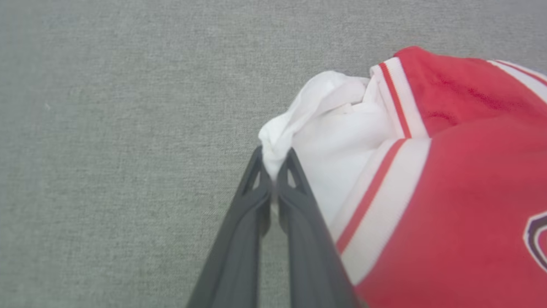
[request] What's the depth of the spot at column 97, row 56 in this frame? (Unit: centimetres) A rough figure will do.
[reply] roughly 20 centimetres
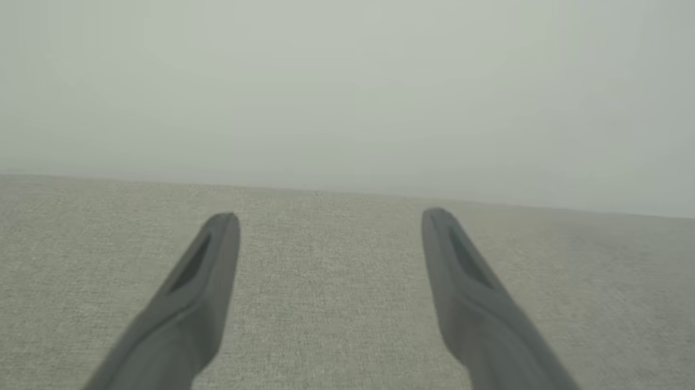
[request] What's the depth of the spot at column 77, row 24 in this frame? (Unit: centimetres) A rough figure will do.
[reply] roughly 54 centimetres
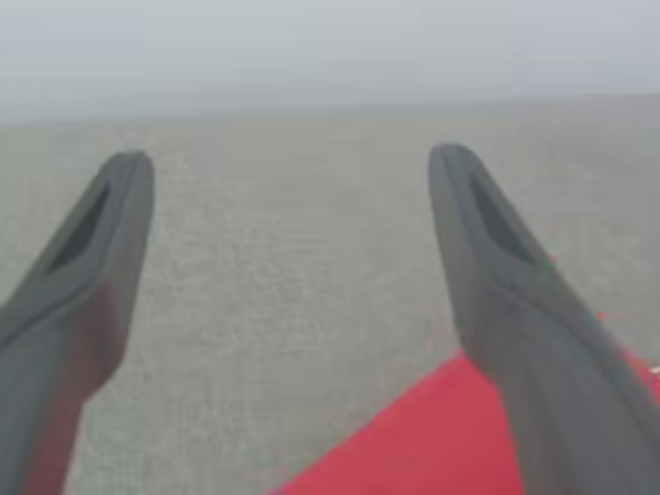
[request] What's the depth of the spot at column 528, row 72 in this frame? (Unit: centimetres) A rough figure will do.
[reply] roughly 75 centimetres
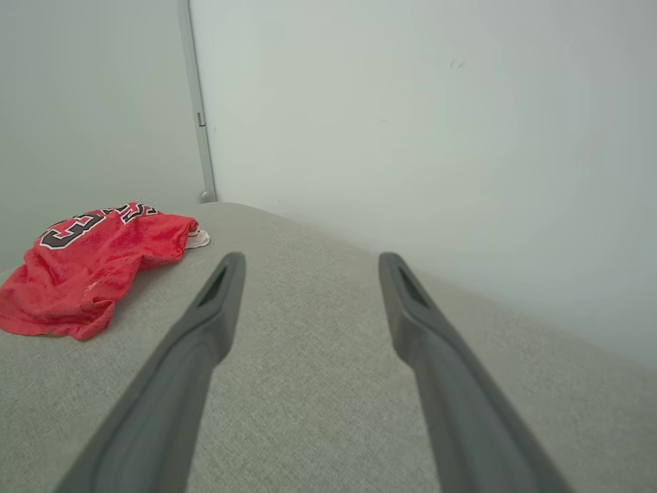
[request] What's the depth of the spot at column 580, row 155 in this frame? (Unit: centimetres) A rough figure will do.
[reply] roughly 44 centimetres
